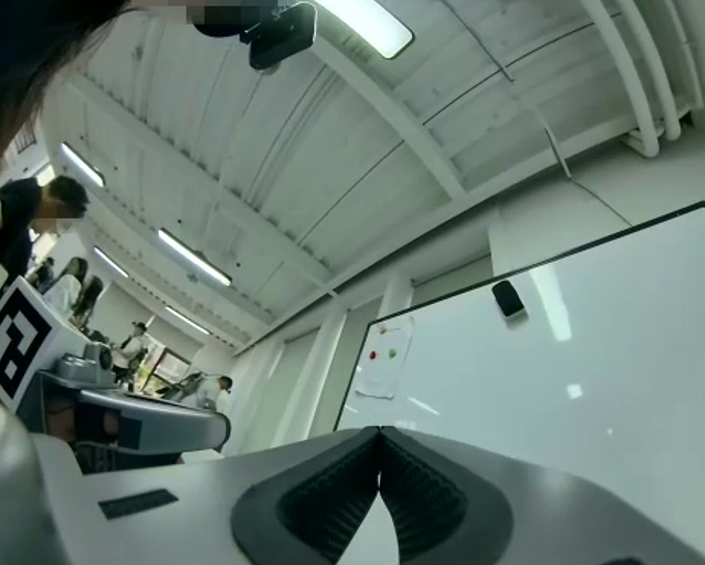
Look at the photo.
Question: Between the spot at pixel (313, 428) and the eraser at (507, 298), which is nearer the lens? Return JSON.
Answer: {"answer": "eraser at (507, 298)"}

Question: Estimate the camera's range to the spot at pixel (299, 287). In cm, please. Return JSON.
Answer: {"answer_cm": 317.6}

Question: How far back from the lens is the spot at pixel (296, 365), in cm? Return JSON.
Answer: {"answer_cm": 299.2}

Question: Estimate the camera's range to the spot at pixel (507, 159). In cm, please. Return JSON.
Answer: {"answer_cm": 126.0}

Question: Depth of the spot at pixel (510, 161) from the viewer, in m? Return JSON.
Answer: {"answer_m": 1.257}

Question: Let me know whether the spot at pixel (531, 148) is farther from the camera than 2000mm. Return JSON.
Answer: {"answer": false}

